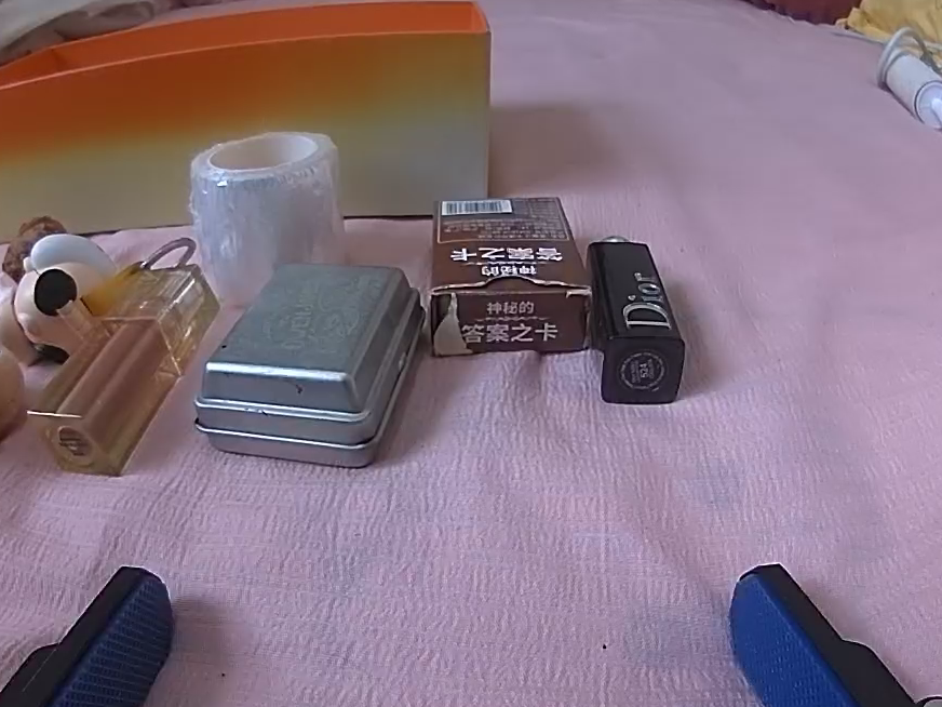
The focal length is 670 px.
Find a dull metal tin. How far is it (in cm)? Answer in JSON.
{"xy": [307, 368], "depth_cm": 12.8}
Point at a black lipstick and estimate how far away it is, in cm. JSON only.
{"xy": [636, 319], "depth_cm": 14.5}
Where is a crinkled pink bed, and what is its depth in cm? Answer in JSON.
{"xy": [561, 622], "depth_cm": 10.3}
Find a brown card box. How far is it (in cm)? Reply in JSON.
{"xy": [507, 276], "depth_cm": 15.9}
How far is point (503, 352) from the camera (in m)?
0.162
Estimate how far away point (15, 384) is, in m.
0.137
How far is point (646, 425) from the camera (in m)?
0.140
